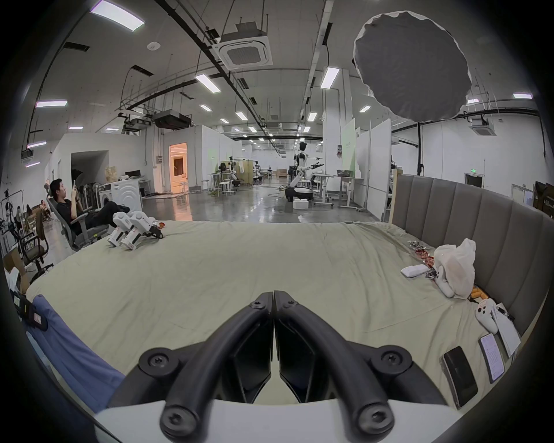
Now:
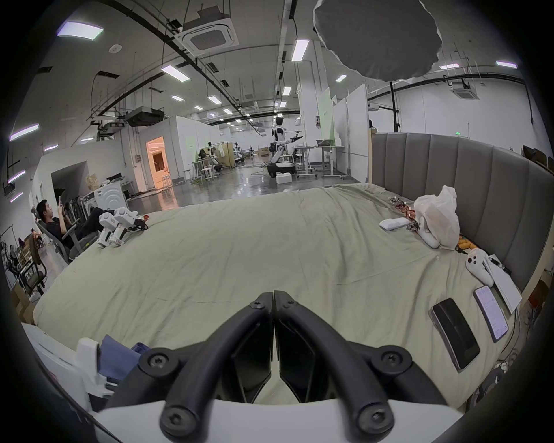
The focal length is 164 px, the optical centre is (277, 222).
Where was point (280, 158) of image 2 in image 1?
[299, 183]
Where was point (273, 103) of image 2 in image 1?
[297, 127]
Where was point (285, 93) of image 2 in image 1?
[310, 119]
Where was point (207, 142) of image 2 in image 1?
[228, 156]
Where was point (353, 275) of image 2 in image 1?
[377, 323]
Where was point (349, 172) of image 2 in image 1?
[365, 205]
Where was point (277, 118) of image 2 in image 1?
[300, 143]
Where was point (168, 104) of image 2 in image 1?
[196, 112]
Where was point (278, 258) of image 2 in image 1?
[304, 299]
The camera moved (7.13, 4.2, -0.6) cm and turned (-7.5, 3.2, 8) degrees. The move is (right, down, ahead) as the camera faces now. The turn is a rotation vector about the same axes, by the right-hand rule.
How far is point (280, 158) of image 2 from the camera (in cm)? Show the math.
In image 1: (299, 183)
Lens distortion: small
With the camera's turn undone = (299, 183) rotated by (7.5, -3.2, -8) degrees = (283, 158)
Parallax in x = 283 - 280 = 3 px, too small to triangulate
Depth ≈ 419.4 cm
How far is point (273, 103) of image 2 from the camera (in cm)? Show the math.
In image 1: (297, 127)
Lens distortion: too large to triangulate
Depth ≈ 605.6 cm
